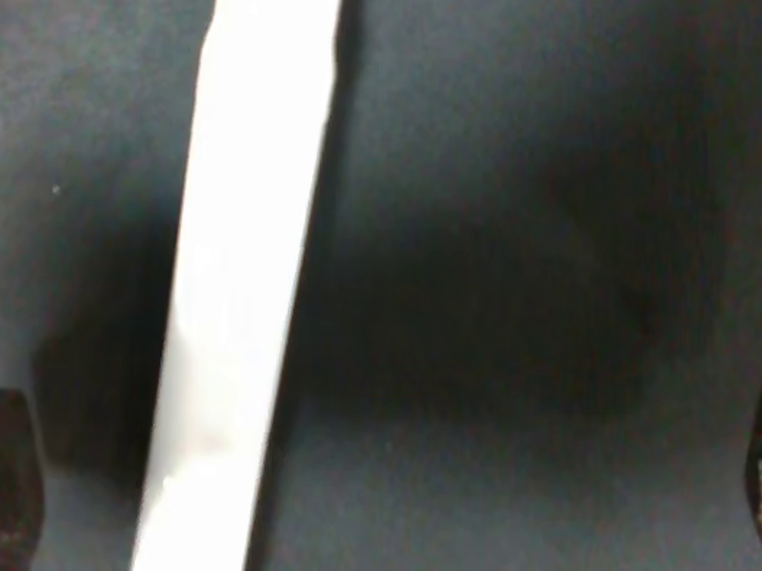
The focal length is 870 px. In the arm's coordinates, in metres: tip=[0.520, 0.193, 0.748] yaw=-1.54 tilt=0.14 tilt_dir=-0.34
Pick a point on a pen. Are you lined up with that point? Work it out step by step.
Pen: pixel (258, 210)
Spot straight below the gripper: (379, 417)
Gap right in the image ≈ -0.016 m
Gap up in the image ≈ 0.035 m
Image right, in the arm's axes = (cos(yaw), sin(yaw)) = (cos(-1.54), sin(-1.54)) = (0.031, -1.000)
Image up, in the arm's axes = (-sin(yaw), cos(yaw)) = (1.000, 0.031)
Move = gap right × image right + gap up × image up = -0.016 × (0.031, -1.000) + 0.035 × (1.000, 0.031) = (0.035, 0.017) m
New position = tip + move = (0.520, 0.193) + (0.035, 0.017) = (0.555, 0.210) m
Length of the move = √(0.035² + 0.017²) = 0.039 m
Lined up (within 0.02 m)? 0.039 ≥ 0.02, so no
